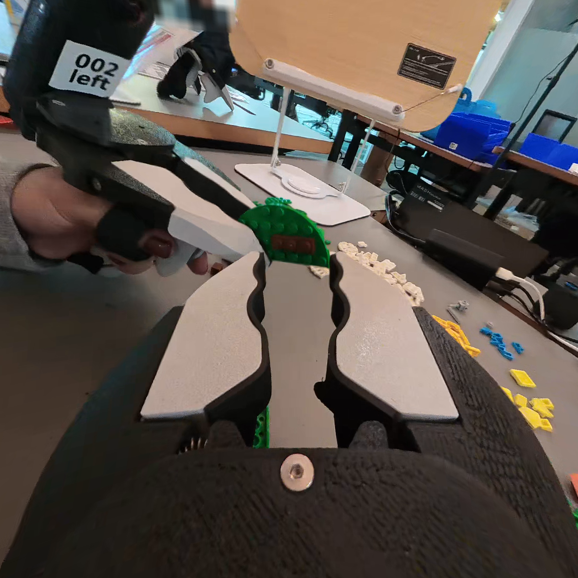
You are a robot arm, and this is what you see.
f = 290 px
point x=503, y=25 observed depth: 2676mm
point x=572, y=29 distance to camera: 2480mm
point x=414, y=33 camera depth: 361mm
